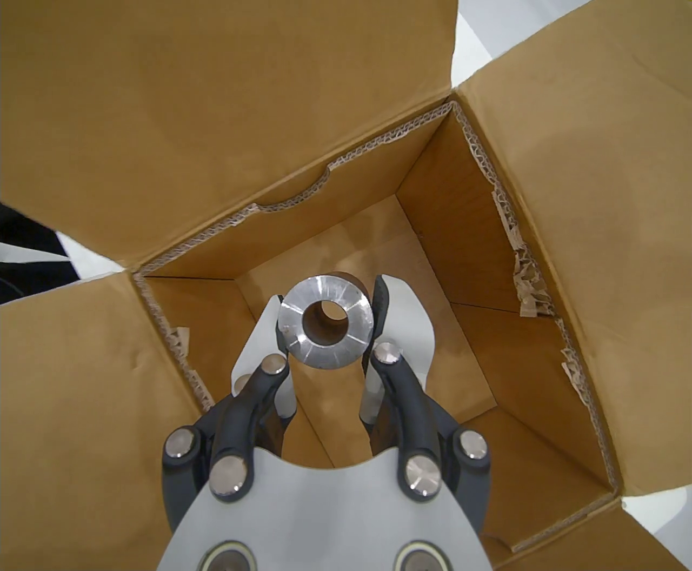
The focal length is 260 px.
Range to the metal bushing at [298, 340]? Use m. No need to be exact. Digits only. 0.10
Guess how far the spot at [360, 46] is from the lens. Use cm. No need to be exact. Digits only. 11
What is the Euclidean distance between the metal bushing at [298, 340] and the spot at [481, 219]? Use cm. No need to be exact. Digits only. 16
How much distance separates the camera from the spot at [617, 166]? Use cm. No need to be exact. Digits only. 13
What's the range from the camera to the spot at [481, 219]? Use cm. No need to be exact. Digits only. 18
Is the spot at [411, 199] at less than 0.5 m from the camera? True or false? True.
